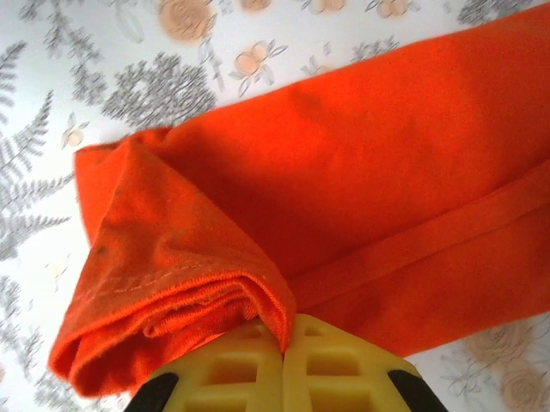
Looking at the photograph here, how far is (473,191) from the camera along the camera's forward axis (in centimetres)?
18.2

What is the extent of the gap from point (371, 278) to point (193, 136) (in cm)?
12.0

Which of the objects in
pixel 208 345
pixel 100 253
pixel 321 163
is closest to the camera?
pixel 208 345

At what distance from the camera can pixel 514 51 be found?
0.181 m

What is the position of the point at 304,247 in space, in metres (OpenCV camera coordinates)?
(0.014, 0.022, 0.178)

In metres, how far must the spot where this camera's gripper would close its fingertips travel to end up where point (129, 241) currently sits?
0.052

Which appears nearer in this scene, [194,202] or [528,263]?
[194,202]

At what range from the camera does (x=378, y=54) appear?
7.41 inches

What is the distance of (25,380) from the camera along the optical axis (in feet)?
0.596

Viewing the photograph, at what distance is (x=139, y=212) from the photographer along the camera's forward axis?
0.113 metres

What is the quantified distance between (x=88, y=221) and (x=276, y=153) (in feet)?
0.330

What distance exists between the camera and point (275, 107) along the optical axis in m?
0.177

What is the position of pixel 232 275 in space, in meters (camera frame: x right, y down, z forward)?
(-0.010, 0.016, 0.077)

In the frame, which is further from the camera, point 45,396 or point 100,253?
point 45,396

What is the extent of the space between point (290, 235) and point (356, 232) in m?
0.035

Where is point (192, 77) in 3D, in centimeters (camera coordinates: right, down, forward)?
(-4.6, -7.0, 18.3)

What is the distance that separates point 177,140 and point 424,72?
137 millimetres

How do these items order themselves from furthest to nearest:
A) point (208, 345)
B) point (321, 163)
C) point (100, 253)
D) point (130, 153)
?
point (321, 163)
point (130, 153)
point (100, 253)
point (208, 345)

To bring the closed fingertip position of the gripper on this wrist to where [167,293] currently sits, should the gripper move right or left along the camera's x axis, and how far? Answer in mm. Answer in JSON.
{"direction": "left", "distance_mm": 26}

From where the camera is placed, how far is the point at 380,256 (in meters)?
0.179

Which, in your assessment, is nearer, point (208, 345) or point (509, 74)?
point (208, 345)

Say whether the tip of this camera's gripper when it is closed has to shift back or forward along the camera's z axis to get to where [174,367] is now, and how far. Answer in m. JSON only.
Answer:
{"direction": "back", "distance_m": 0.028}

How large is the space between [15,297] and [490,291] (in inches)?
10.21

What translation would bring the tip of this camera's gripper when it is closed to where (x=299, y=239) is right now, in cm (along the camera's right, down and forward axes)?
(1.0, -1.8, 8.4)

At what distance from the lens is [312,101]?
0.584ft

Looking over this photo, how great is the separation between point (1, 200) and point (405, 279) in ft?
0.726

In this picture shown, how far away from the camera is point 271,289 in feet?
0.252
